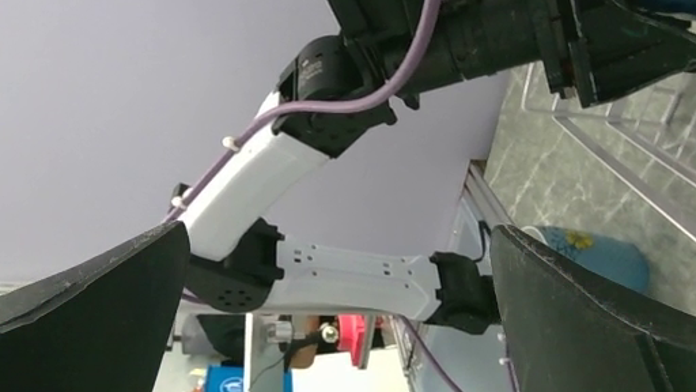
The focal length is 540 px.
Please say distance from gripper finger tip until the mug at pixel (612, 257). 0.411 metres
